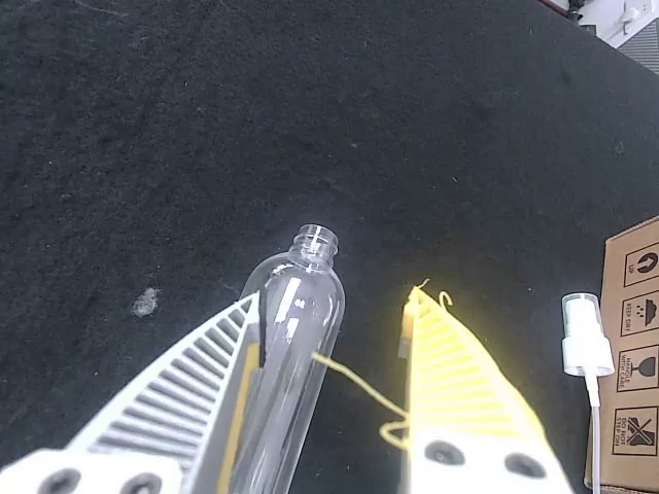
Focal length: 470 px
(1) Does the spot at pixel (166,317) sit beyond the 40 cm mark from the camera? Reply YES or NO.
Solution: NO
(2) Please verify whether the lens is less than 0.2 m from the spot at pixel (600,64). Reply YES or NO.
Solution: NO
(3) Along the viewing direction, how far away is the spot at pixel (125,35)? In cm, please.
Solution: 24.8 cm
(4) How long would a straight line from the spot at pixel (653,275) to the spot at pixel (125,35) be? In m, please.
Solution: 0.312 m
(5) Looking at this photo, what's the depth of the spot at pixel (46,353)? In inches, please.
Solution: 7.0 in
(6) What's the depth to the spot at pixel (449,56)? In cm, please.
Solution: 32.6 cm
